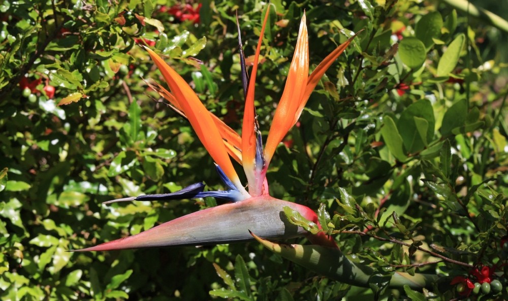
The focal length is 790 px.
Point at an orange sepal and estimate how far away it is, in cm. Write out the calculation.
Location: (251, 124)
Opposite edges: (249, 191), (267, 6)
Span in pixels = sqrt((267 - 249)^2 + (191 - 6)^2) = 186 px
Real span: about 11.6 cm
Depth = focal length * real span / span in pixels = 790 * 11.6 / 186 = 49.3 cm
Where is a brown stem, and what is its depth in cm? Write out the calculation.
Location: (407, 244)
Opposite edges: (332, 232), (473, 266)
Span in pixels = sqrt((473 - 332)^2 + (266 - 232)^2) = 145 px
Real span: about 9.5 cm
Depth = focal length * real span / span in pixels = 790 * 9.5 / 145 = 51.8 cm
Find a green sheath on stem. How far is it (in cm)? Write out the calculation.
Location: (342, 266)
Opposite edges: (251, 233), (429, 286)
Span in pixels = sqrt((429 - 251)^2 + (286 - 233)^2) = 186 px
Real span: about 11.9 cm
Depth = focal length * real span / span in pixels = 790 * 11.9 / 186 = 50.5 cm
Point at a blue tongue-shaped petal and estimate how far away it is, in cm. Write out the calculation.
Location: (190, 192)
Opposite edges: (103, 203), (239, 191)
Span in pixels = sqrt((239 - 103)^2 + (203 - 191)^2) = 137 px
Real span: about 8.4 cm
Depth = focal length * real span / span in pixels = 790 * 8.4 / 137 = 48.4 cm
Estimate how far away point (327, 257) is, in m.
0.500
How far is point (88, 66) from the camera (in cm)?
62.6
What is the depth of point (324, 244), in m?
0.504
